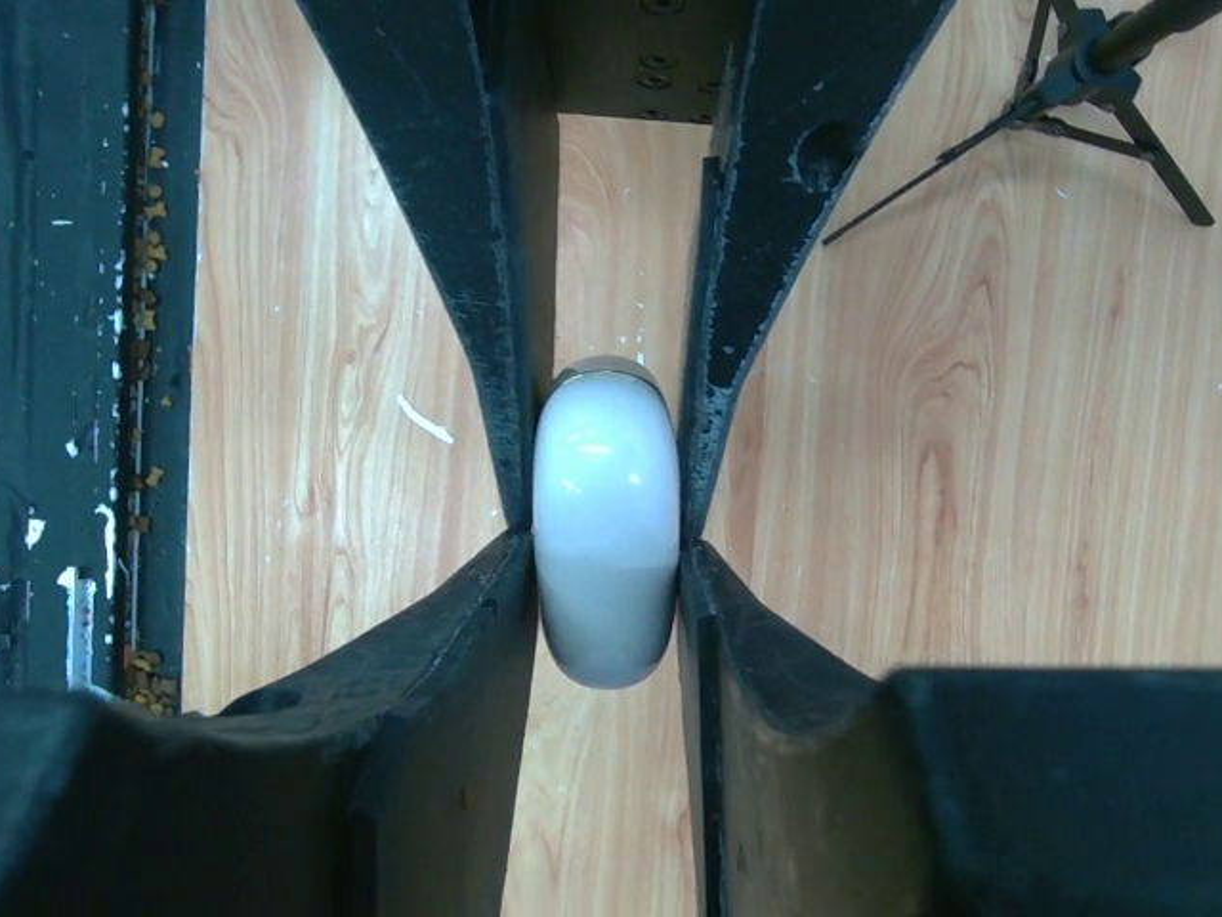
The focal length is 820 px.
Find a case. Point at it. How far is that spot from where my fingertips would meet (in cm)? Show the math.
Where the fingertips would meet: pixel (604, 553), depth ≈ 14.9 cm
Case: pixel (606, 526), depth ≈ 11.8 cm
Ahead = object depth - fingertip depth = 11.8 - 14.9 = -3.1 cm
Right of the fingertips ≈ 0.1 cm
Down from the fingertips ≈ -0.8 cm
Total distance = sqrt(ahead^2 + right^2 + down^2) = sqrt((-3.1)^2 + 0.1^2 + (-0.8)^2) = 3.2 cm
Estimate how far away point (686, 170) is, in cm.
38.7
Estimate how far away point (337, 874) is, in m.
0.061
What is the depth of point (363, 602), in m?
0.396
